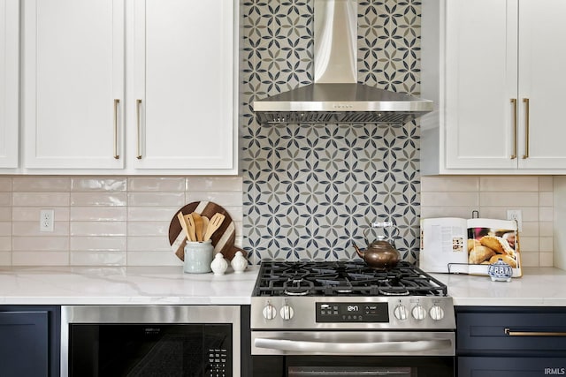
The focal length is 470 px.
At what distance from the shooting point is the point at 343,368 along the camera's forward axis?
180 centimetres

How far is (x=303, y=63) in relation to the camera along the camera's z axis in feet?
8.20

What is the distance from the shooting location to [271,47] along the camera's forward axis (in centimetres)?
250

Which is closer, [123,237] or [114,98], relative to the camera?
[114,98]

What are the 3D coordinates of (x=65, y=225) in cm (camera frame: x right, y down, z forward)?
(-116, 20, 250)

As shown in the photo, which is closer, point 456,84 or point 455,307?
point 455,307

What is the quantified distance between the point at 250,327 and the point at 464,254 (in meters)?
1.14

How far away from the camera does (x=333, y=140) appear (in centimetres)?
250

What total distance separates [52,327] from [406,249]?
1.72 m

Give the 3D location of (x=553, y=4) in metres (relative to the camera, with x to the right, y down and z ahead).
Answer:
(1.22, -0.83, 2.12)

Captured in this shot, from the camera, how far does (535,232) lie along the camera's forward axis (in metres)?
2.49

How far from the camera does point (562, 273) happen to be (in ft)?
7.59

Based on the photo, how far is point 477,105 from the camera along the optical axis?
2.14 metres

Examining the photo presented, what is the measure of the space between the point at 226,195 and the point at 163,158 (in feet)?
1.58

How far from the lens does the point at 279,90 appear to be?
8.22 ft

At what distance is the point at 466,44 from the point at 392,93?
400mm

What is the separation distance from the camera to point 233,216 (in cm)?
250

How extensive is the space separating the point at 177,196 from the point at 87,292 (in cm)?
76

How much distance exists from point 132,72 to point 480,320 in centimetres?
181

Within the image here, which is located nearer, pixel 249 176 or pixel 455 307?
pixel 455 307

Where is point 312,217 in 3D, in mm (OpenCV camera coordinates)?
(158, 156, 2500)
